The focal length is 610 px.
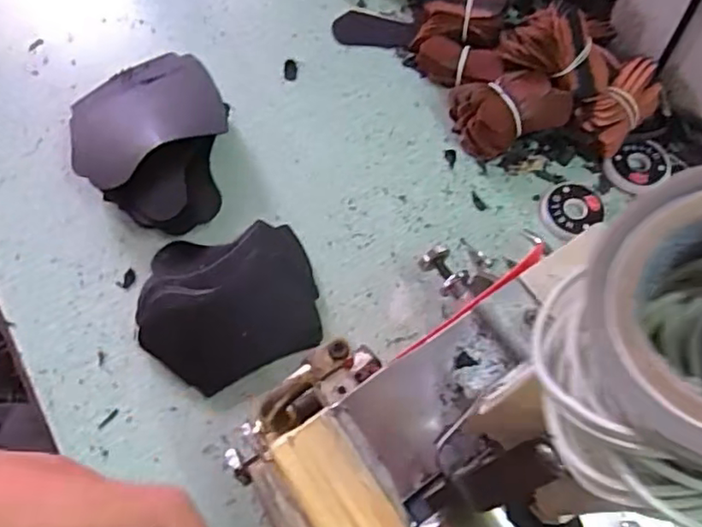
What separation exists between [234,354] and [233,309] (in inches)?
1.26

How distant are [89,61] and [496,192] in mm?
374

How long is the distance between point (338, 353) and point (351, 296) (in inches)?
5.82

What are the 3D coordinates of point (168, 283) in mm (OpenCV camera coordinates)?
(-134, 15, 451)

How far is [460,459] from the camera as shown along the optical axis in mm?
273

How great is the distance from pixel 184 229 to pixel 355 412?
24.2cm

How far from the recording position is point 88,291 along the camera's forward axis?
0.46 metres

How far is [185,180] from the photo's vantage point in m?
0.46

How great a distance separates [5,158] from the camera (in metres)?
0.50

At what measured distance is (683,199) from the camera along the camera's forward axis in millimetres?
102

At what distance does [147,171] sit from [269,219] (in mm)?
97

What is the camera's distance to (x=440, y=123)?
518 millimetres

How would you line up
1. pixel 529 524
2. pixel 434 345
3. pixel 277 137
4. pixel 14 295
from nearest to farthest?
pixel 529 524 < pixel 434 345 < pixel 14 295 < pixel 277 137

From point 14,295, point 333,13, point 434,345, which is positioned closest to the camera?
point 434,345

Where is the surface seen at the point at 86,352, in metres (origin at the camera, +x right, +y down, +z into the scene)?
(-0.190, 0.064, 0.442)

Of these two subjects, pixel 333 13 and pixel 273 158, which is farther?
pixel 333 13

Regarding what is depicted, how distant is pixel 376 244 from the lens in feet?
1.56

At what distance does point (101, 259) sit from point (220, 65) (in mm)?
202

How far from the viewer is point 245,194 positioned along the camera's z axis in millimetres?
491

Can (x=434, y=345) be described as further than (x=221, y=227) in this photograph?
No

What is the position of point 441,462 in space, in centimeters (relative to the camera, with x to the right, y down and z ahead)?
(4.1, 9.0, 27.4)

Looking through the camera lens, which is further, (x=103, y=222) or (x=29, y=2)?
(x=29, y=2)

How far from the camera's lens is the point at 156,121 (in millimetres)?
463
